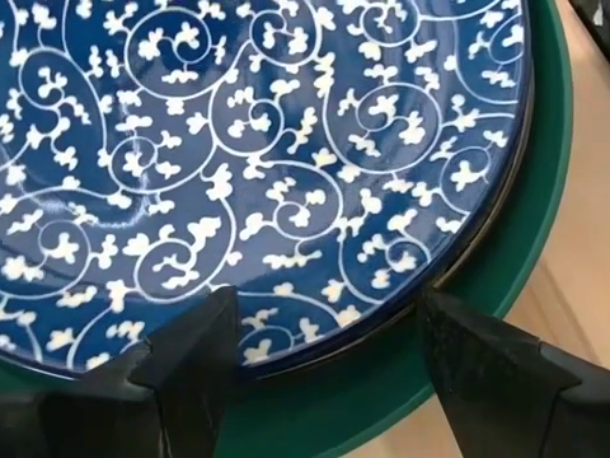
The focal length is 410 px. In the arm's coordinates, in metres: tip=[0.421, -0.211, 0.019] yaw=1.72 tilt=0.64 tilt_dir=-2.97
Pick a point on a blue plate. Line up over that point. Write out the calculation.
Blue plate: at (300, 339)
Spot straight below the gripper: (328, 304)
Error right in the picture ≈ -0.008 m
Error up in the picture ≈ -0.009 m
Picture right, in the arm's axes = (cos(yaw), sin(yaw)) = (cos(1.72), sin(1.72)) = (-0.149, 0.989)
Picture up, in the arm's axes = (-sin(yaw), cos(yaw)) = (-0.989, -0.149)
Move = error right × picture right + error up × picture up = -0.008 × (-0.149, 0.989) + (-0.009) × (-0.989, -0.149) = (0.010, -0.007) m
Target = tip + move = (0.421, -0.211) + (0.010, -0.007) = (0.431, -0.218) m
Length of the move = √(0.010² + (-0.007)²) = 0.012 m
Lined up before moving (within 0.02 m)? 0.012 < 0.02, so yes
